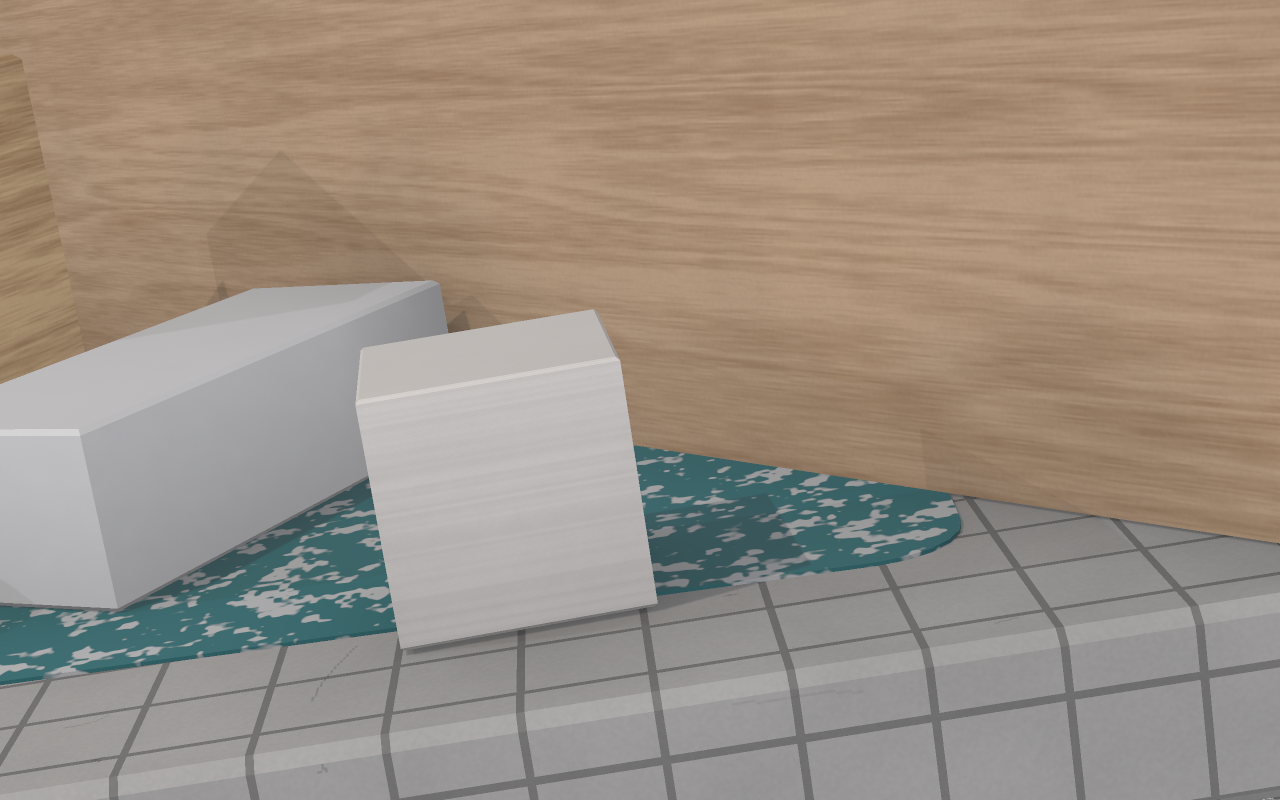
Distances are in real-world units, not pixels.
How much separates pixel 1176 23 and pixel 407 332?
18.0cm

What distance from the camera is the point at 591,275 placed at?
1.323 ft

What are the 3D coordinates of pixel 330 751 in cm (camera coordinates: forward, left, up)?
(28.5, 4.1, -4.7)

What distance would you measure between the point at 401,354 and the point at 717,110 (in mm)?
74

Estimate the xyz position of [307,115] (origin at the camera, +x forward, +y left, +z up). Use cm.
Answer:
(46.1, 7.1, 6.1)

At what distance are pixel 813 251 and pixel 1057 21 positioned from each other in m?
0.07

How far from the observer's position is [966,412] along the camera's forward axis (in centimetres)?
34.2

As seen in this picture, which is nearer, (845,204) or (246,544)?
(845,204)

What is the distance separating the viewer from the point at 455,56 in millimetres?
416

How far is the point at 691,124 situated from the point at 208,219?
0.567 ft

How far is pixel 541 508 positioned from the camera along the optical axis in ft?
1.02

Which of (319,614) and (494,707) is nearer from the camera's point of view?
(494,707)

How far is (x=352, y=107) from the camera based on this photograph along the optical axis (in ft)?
1.47

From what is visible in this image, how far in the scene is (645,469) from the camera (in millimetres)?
390

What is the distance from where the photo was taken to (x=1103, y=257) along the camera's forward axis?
31.3 cm

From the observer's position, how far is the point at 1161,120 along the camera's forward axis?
300 millimetres

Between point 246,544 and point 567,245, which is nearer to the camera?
point 246,544
